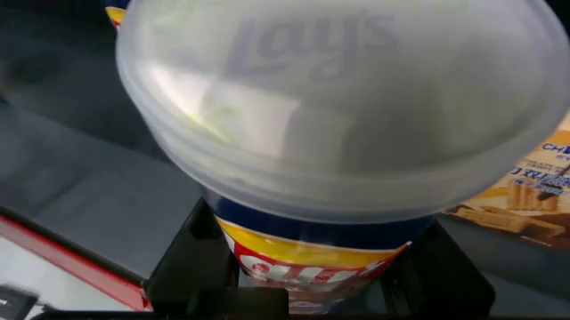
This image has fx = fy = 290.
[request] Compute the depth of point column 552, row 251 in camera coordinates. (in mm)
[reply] ~235 millimeters
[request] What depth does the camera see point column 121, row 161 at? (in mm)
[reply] ~389 millimeters
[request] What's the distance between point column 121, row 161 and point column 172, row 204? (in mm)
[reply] ~111 millimeters
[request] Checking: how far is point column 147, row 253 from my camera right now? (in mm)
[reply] ~304 millimeters
